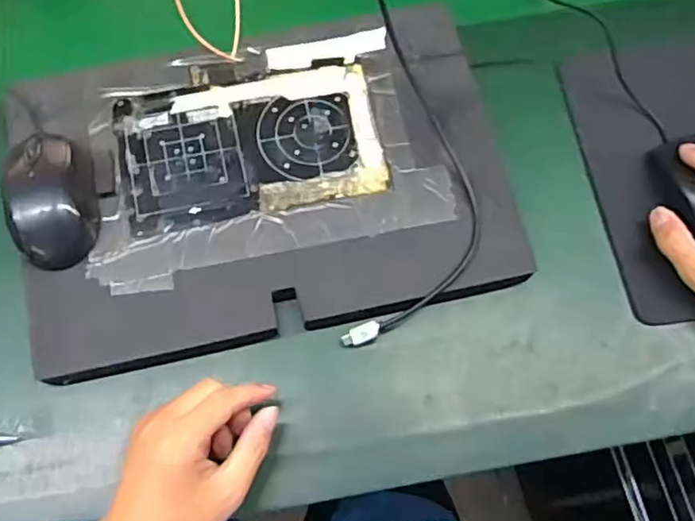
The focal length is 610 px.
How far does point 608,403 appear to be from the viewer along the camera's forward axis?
0.468 metres

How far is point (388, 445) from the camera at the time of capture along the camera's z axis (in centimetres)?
45.2

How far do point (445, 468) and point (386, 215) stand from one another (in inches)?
7.81

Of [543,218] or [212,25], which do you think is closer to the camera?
[543,218]

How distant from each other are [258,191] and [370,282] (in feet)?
0.381

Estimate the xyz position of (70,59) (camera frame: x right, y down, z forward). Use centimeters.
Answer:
(-26.3, -18.9, 57.5)

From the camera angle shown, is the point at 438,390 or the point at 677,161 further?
the point at 677,161

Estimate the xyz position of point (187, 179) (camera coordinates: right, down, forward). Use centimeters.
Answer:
(-13.0, -6.5, 49.2)

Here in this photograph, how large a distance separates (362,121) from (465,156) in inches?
3.47

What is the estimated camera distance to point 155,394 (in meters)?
0.456

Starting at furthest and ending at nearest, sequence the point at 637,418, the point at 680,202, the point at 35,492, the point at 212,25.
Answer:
1. the point at 212,25
2. the point at 680,202
3. the point at 637,418
4. the point at 35,492

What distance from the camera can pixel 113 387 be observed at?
44.9 cm

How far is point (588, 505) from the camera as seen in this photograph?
2.864 feet

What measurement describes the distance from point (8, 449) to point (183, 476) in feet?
0.533

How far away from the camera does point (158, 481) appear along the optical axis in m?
0.365

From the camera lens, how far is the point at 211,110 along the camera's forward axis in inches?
20.24

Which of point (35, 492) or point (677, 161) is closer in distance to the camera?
point (35, 492)

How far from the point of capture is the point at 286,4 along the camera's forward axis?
2.492 ft

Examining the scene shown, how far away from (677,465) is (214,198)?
0.512m

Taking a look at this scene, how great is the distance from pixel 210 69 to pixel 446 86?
0.201m

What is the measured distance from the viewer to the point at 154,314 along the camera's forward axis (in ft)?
1.492

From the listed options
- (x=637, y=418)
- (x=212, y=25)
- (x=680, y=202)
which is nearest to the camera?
(x=637, y=418)

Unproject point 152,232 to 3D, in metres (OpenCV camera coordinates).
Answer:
(-0.154, -0.022, 0.473)
